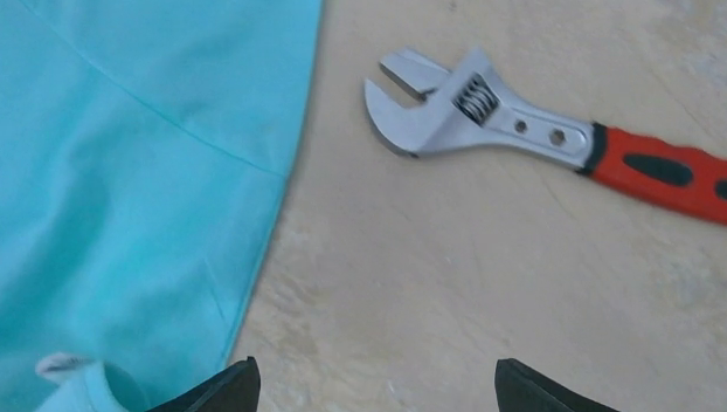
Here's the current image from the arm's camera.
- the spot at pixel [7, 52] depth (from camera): 26.2 cm
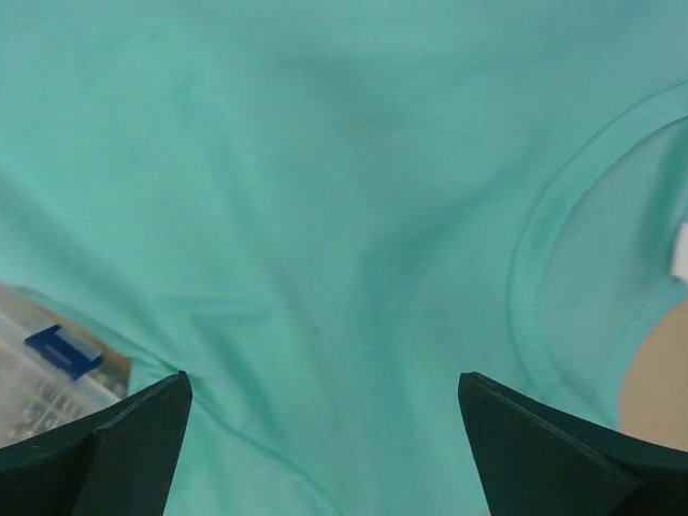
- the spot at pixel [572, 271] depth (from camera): 22.4 cm
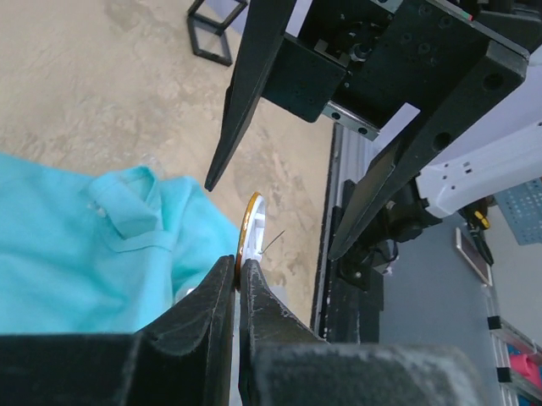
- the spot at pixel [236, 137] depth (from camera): 19.0 cm
